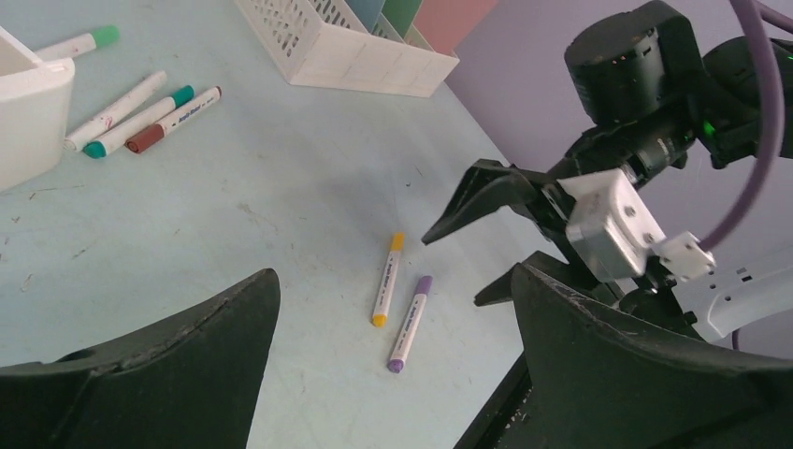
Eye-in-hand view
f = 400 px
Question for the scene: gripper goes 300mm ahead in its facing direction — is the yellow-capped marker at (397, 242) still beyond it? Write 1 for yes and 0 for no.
0
